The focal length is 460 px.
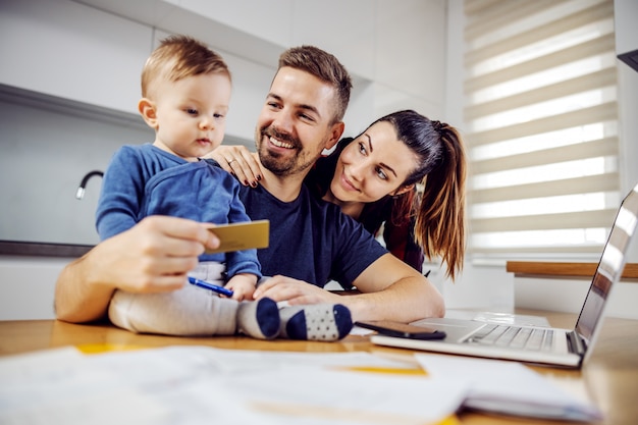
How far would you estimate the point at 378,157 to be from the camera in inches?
55.4

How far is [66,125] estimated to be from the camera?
219cm

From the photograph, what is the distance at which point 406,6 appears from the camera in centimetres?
311

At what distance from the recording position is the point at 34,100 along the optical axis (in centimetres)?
203

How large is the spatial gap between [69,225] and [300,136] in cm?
147

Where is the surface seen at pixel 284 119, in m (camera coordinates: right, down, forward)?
(-0.09, -0.26, 1.29)

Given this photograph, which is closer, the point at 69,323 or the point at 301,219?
the point at 69,323

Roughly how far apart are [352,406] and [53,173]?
223cm

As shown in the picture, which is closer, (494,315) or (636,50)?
(494,315)

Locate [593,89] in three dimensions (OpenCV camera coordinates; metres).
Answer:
(1.49, -0.67, 2.51)

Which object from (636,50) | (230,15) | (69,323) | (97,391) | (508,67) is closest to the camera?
(97,391)

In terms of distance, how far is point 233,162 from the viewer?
4.12 feet

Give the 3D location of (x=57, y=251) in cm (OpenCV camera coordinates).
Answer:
(-97, 14, 172)

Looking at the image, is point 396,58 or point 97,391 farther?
point 396,58

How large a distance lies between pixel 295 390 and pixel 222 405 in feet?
0.21

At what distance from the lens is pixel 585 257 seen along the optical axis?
2.46 m

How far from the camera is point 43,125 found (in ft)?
6.97

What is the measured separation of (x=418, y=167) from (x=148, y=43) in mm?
1464

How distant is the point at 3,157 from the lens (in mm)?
2031

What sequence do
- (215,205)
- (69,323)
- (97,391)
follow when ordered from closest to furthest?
(97,391)
(69,323)
(215,205)

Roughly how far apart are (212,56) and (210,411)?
80 centimetres

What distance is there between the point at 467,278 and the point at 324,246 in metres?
1.93

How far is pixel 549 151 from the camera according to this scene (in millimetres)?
2641
